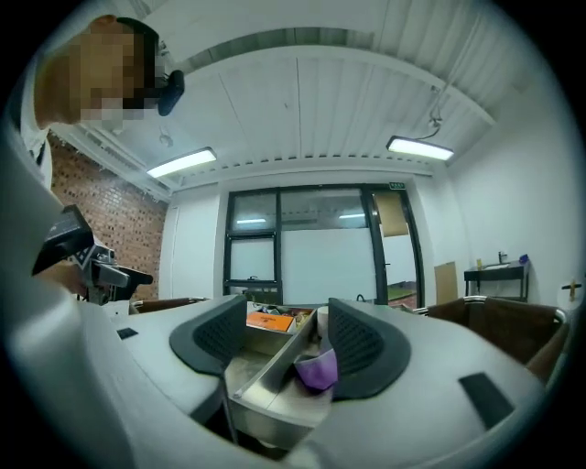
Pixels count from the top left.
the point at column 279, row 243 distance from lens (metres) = 2.27
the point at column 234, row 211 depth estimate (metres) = 2.50
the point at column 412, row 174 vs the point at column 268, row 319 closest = point at column 268, row 319
